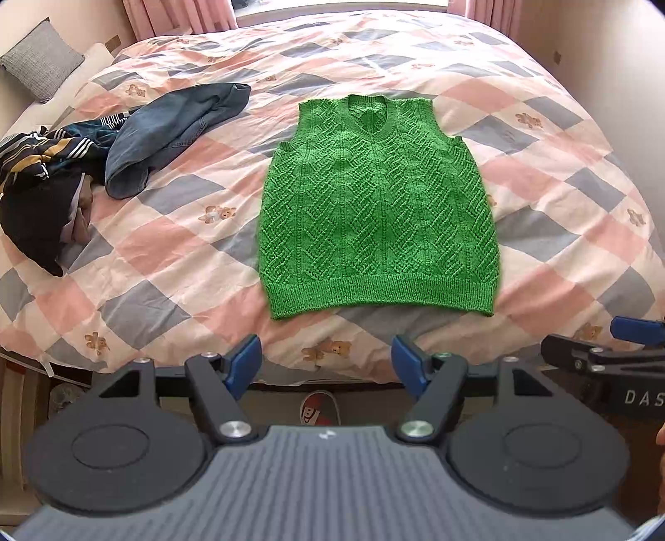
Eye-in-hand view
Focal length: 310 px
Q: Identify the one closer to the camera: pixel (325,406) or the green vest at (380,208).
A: the green vest at (380,208)
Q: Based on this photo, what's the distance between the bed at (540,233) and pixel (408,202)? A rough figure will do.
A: 26cm
